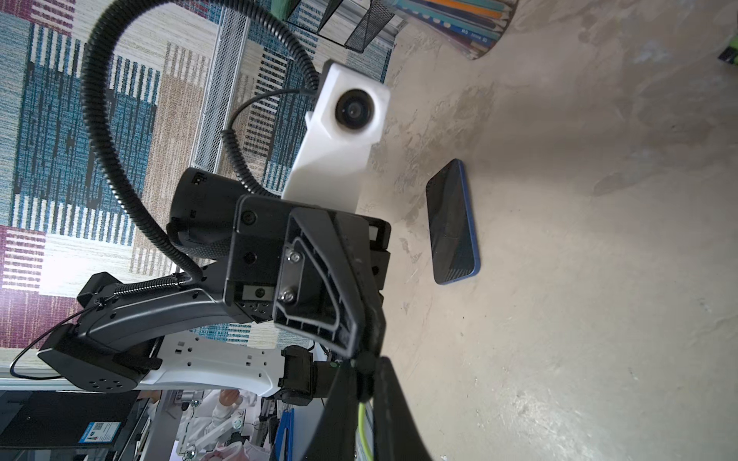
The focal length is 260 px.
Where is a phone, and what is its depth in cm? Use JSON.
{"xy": [454, 252], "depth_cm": 32.2}
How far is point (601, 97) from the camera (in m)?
0.214
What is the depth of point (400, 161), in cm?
52.2
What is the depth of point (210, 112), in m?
0.642
